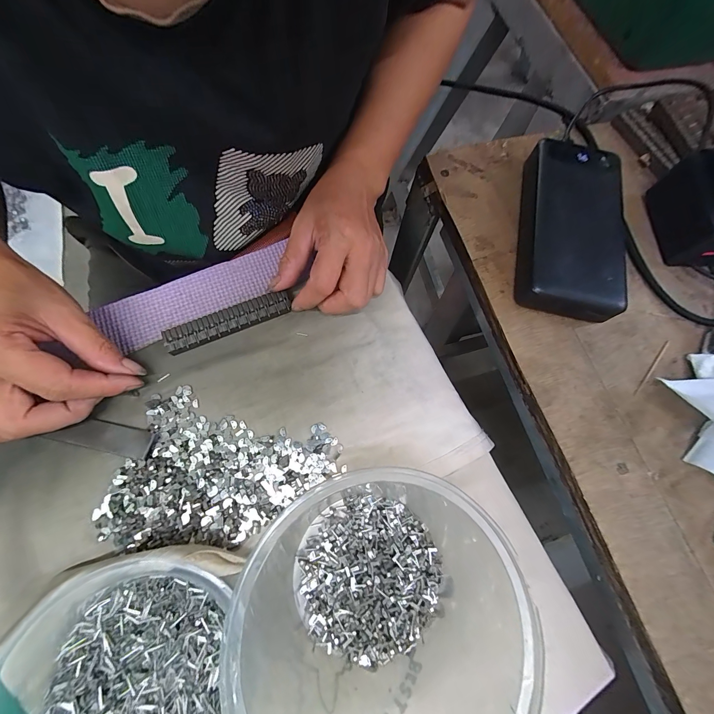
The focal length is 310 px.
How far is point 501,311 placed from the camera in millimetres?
241

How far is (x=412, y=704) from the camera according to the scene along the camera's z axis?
7.70 inches

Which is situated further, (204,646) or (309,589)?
(309,589)

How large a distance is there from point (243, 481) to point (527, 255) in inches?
10.56

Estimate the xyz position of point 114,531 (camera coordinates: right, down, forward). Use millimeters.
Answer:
(-152, 110, 197)

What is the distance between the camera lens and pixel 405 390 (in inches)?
9.63

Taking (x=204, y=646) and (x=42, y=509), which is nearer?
(x=204, y=646)

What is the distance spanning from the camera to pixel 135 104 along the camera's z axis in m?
0.178

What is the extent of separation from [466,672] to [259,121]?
370 millimetres

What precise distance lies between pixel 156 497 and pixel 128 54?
0.820 feet

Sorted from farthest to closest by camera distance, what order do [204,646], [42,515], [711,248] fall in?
[711,248]
[42,515]
[204,646]

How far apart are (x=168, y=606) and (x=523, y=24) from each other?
824 millimetres

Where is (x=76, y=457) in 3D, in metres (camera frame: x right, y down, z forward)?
(-0.185, 0.066, 0.206)

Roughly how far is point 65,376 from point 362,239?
0.667ft

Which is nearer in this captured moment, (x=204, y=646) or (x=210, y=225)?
(x=204, y=646)

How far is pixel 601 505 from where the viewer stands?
0.203 metres

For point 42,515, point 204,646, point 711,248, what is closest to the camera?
point 204,646

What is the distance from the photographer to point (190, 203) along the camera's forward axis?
0.236m

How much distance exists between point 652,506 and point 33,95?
43.5 centimetres

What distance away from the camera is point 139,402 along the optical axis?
0.737ft

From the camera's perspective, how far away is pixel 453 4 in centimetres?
25.6

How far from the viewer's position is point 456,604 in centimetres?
21.1

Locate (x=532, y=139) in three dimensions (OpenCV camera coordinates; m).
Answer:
(0.165, -0.204, 0.294)
